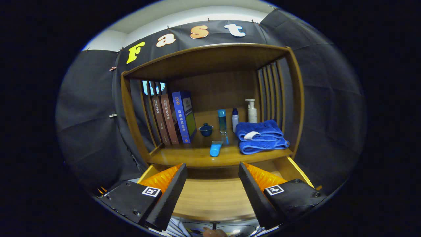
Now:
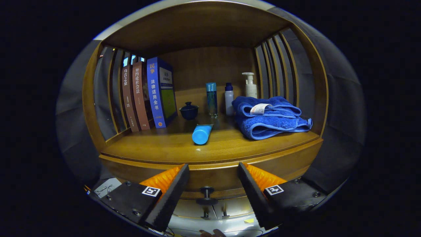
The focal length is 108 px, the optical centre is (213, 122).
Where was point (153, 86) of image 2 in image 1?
[180, 115]
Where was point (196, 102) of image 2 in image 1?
[211, 122]
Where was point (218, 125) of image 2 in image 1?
[226, 142]
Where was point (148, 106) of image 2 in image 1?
[176, 128]
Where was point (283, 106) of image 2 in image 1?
[268, 132]
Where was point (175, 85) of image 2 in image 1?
[193, 108]
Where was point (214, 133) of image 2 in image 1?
[223, 148]
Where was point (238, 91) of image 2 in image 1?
[243, 112]
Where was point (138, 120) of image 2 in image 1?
[170, 138]
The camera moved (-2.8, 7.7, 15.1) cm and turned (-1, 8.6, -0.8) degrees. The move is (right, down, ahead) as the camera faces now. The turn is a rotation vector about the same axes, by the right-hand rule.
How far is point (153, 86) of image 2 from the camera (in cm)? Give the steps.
In image 1: (180, 115)
Lens distortion: too large to triangulate
Depth ≈ 26.6 cm
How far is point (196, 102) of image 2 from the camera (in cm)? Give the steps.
In image 1: (211, 122)
Lens distortion: too large to triangulate
Depth ≈ 47.0 cm
